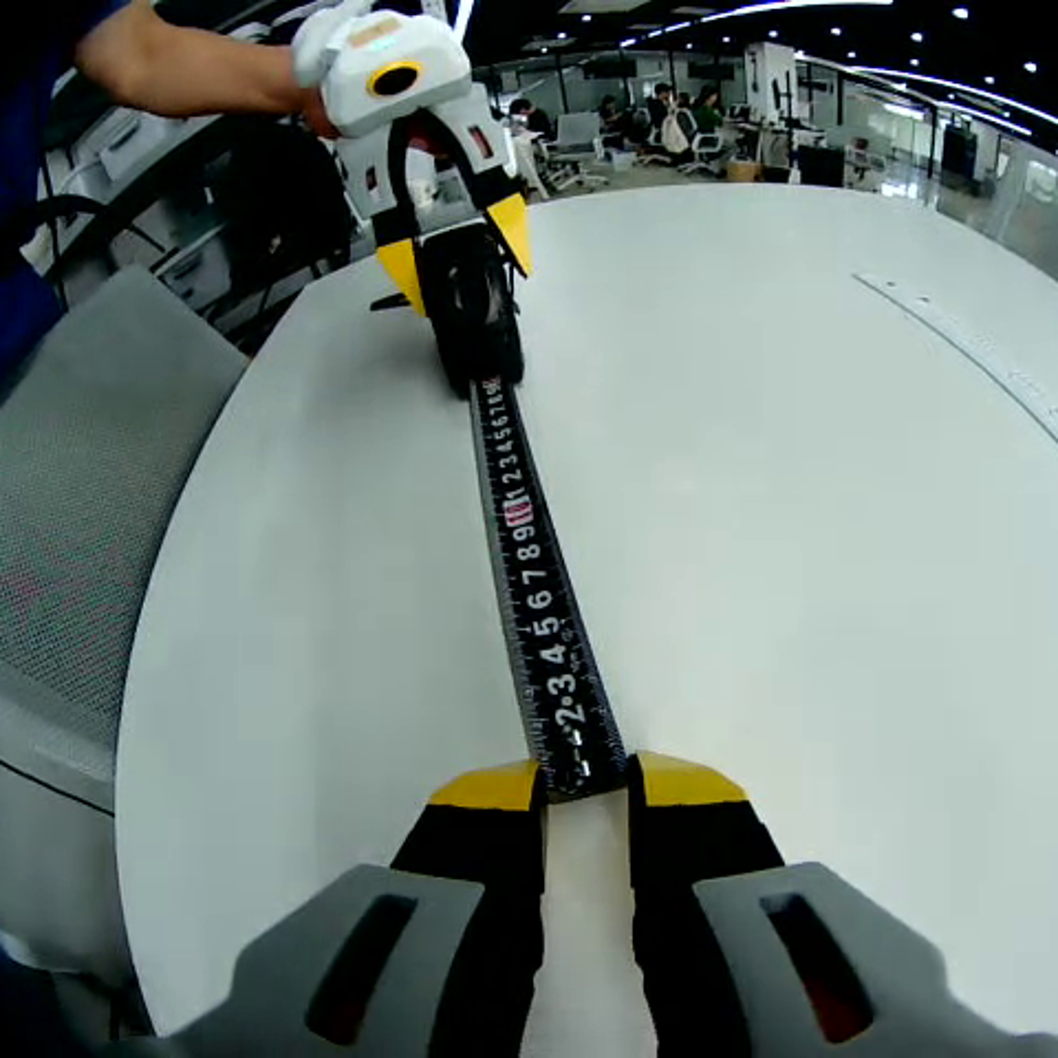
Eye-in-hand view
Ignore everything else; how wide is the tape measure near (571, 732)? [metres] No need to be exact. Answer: 0.02 metres
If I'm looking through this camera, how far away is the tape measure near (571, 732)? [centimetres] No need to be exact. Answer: 12 centimetres
